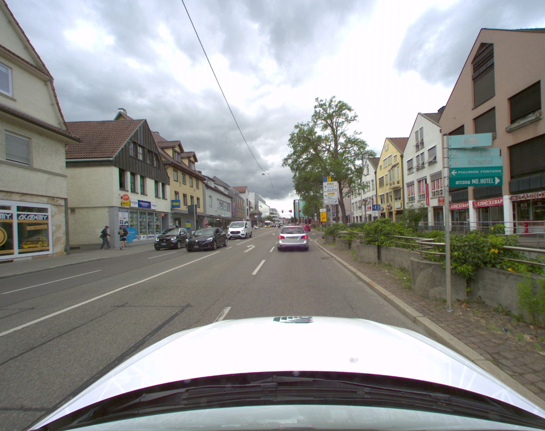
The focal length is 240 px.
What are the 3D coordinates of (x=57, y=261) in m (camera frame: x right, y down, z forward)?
(-10.55, 2.29, 12.61)

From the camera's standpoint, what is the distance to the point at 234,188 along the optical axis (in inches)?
3041

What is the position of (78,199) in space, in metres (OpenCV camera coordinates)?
(-14.66, -1.17, 19.53)

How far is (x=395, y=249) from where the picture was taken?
6901 mm

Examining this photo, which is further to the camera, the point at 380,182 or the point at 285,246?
the point at 380,182

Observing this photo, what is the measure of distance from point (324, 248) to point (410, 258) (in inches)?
348

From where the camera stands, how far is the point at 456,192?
21295 mm

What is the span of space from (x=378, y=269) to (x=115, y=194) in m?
20.1

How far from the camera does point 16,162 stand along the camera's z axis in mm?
13214

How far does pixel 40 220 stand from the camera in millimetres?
13963

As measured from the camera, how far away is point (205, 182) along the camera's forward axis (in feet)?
138

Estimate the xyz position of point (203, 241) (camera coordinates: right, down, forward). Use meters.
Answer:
(-4.19, 1.58, 15.01)

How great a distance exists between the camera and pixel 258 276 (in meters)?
7.08

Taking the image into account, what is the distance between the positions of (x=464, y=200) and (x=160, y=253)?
2552 centimetres

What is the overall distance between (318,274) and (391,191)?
40068 mm

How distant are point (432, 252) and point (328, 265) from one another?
4.29 meters

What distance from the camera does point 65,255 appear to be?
15146 millimetres

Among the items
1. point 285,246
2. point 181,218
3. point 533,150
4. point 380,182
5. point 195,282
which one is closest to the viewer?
point 195,282

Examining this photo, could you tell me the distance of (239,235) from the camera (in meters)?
26.0

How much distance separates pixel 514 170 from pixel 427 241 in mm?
18326

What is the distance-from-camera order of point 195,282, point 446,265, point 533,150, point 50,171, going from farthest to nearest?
point 533,150, point 50,171, point 195,282, point 446,265

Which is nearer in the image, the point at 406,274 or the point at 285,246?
the point at 406,274

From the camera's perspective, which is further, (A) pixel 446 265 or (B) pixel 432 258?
(B) pixel 432 258
